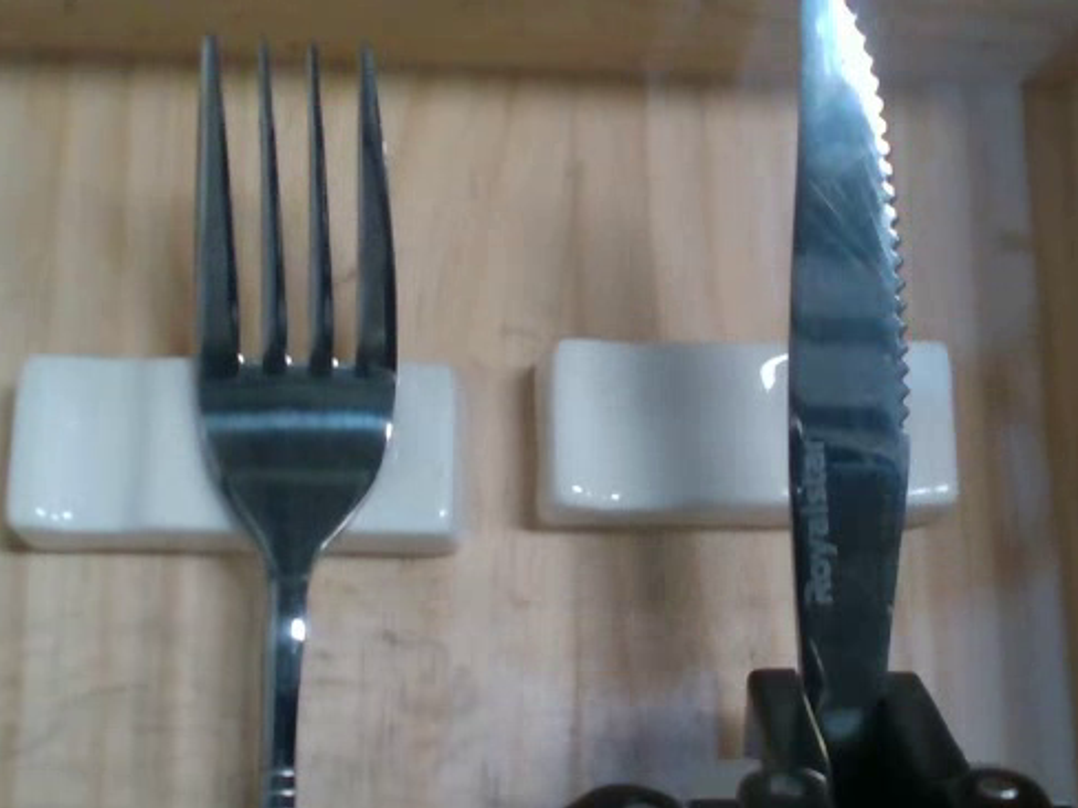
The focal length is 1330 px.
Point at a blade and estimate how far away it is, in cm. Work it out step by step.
Location: (849, 422)
Endpoints: (789, 387), (909, 387)
Apparent size = 909 - 789 = 120 px
Actual size ≈ 1.5 cm
Distance from the camera = focal length * actual size / apparent size = 1330 * 1.5 / 120 = 16.6 cm
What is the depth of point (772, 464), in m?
0.233
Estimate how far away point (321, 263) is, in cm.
22.5
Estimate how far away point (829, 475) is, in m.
0.169
